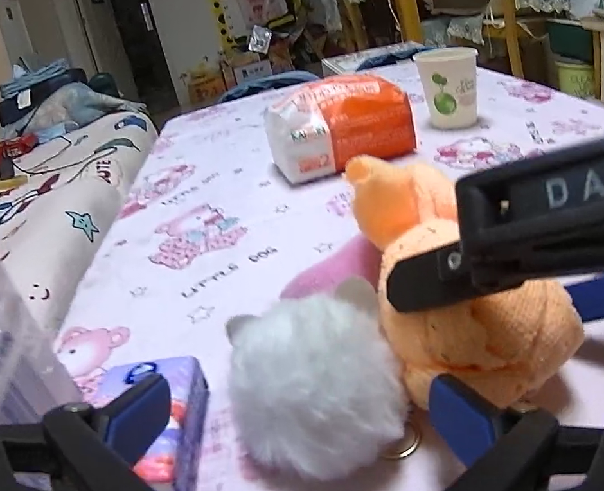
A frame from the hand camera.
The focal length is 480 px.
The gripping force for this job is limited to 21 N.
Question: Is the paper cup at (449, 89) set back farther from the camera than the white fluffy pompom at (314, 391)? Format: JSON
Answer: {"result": true}

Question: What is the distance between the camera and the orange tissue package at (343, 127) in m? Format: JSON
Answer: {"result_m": 0.373}

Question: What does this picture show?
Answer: It shows soft toys and a few household items on a table with a cartoon-printed cloth, seen past the black parts of a gripper.

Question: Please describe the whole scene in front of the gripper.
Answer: A table covered with a pale, cartoon-printed cloth holds a white fluffy ball, an orange plush toy, an orange and white pack, a paper cup and a small purple-blue pack. Black gripper parts show along the bottom and right edges. Behind the table is a cluttered room, with another patterned surface holding cloth on the left.

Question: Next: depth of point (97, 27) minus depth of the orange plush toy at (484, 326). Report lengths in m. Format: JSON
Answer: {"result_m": 3.354}

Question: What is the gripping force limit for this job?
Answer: 21 N

